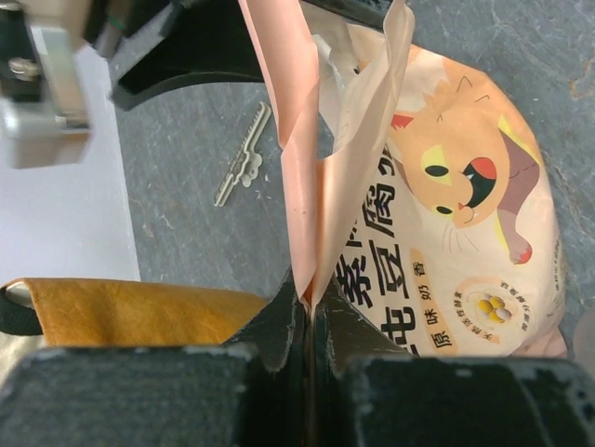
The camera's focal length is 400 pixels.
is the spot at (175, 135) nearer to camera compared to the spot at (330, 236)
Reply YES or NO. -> NO.
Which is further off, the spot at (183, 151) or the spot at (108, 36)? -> The spot at (183, 151).
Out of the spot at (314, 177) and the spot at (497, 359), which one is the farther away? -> The spot at (314, 177).
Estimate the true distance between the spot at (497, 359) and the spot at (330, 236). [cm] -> Around 7.5 cm.
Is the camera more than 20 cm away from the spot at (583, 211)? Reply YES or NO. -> YES.
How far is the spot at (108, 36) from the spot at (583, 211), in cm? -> Around 30.0 cm.
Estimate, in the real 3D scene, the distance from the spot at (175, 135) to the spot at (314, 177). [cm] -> Around 55.9 cm.
